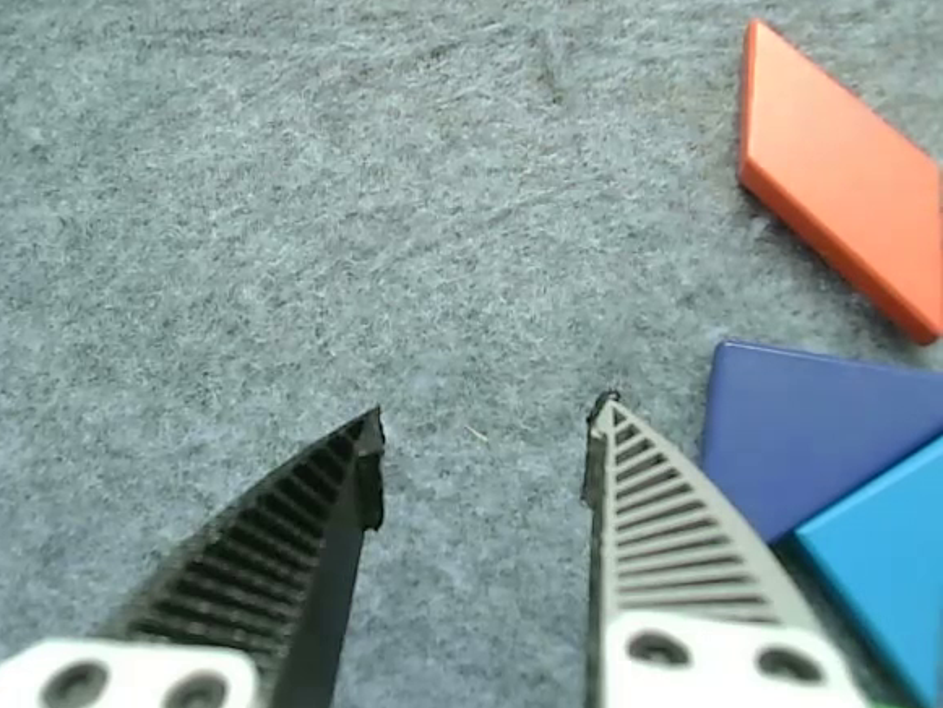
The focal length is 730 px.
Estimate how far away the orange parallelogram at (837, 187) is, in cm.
13.9
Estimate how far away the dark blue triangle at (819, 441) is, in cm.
13.1
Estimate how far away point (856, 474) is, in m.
0.129
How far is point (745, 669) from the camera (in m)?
0.075
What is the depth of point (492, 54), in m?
0.177
